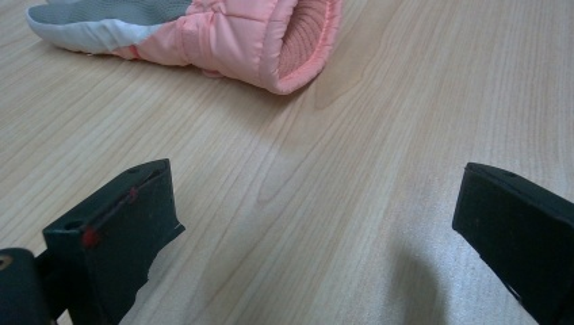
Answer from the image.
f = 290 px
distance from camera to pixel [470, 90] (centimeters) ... 15
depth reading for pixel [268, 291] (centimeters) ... 10
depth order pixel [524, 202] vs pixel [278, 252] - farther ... pixel [278, 252]
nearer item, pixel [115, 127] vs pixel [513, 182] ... pixel [513, 182]
